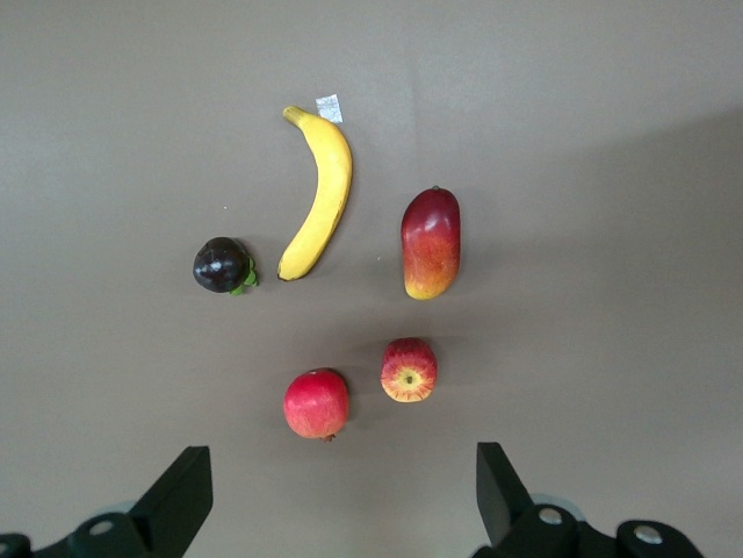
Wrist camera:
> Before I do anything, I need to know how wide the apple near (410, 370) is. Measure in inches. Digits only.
2.4
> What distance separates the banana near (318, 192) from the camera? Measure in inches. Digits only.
18.8
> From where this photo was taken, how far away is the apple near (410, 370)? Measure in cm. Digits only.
49.2
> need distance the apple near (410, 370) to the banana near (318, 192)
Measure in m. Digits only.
0.215
